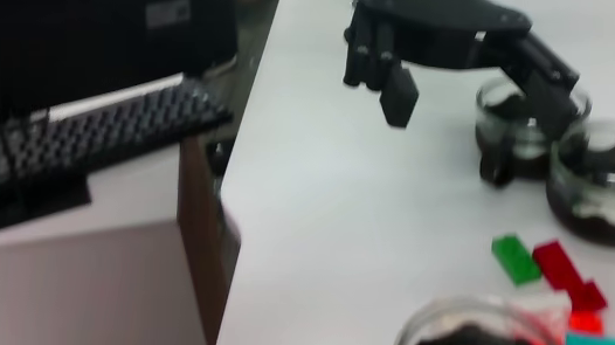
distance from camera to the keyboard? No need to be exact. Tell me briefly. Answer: Close to 32 inches.
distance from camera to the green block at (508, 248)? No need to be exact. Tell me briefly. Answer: Close to 16 inches.
